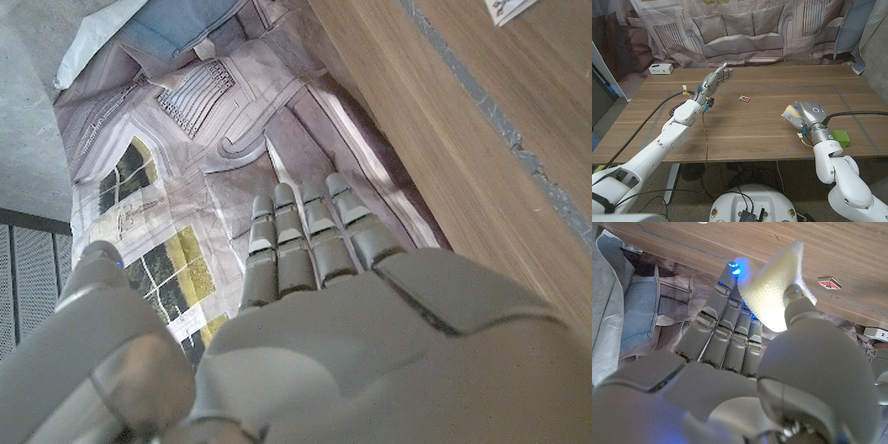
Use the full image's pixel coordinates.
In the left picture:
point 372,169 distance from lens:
57.1 cm
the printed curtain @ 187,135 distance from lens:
69.0 cm
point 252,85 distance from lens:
61.1 cm
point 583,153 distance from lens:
19.9 cm
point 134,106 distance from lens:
69.4 cm
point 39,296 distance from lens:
114.5 cm
